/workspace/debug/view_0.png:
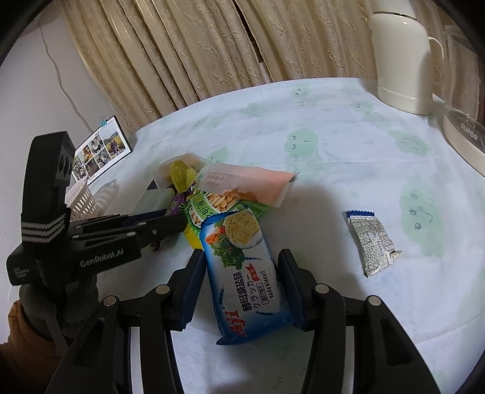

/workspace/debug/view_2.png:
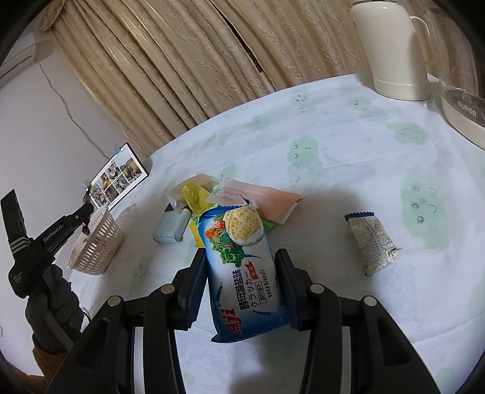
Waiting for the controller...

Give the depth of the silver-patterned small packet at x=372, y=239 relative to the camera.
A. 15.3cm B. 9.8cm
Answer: B
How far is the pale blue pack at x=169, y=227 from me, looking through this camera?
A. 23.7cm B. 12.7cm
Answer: A
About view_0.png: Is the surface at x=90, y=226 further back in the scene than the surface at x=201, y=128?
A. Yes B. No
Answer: B
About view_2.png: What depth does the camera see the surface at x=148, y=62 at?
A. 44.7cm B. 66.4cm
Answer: B
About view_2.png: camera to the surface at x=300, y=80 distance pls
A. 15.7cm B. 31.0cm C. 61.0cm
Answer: C
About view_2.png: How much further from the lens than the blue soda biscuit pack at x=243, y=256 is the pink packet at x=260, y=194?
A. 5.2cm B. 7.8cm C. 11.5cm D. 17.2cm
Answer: B
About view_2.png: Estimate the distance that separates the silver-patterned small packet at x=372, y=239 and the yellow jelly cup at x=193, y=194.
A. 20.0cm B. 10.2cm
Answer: A
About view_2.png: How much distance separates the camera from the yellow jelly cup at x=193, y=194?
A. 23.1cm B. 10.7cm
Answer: A
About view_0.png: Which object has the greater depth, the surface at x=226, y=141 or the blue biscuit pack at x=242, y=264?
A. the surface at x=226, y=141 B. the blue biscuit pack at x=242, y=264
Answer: A
